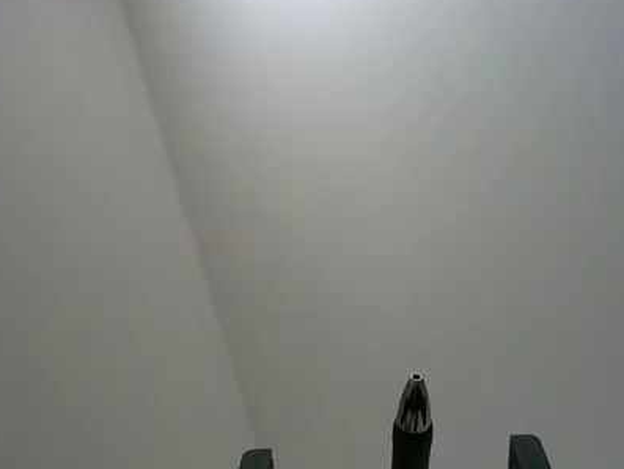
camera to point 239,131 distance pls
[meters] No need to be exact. 0.84 m.
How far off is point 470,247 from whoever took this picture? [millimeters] 611 mm.
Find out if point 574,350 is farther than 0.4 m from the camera Yep.
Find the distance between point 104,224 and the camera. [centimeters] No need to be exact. 80 cm.
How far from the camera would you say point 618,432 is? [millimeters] 524 mm.
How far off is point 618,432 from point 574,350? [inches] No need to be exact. 3 in.
